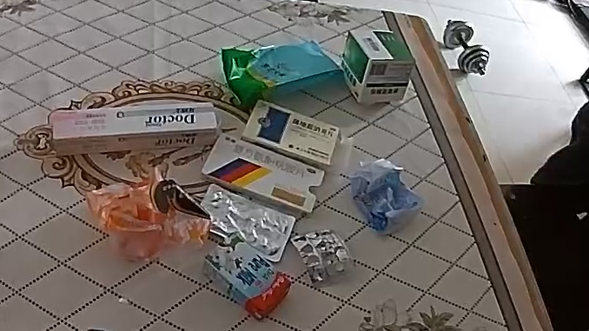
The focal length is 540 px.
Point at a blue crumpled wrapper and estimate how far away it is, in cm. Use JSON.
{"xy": [385, 194], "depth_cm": 70.1}
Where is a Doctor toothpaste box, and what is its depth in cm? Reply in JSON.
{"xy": [135, 129], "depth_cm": 62.1}
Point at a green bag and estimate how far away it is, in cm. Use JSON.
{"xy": [279, 69], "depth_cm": 74.3}
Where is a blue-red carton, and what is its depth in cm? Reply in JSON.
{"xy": [250, 278], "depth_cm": 55.7}
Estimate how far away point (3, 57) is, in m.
0.65
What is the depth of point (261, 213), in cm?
64.4
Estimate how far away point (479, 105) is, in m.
2.15
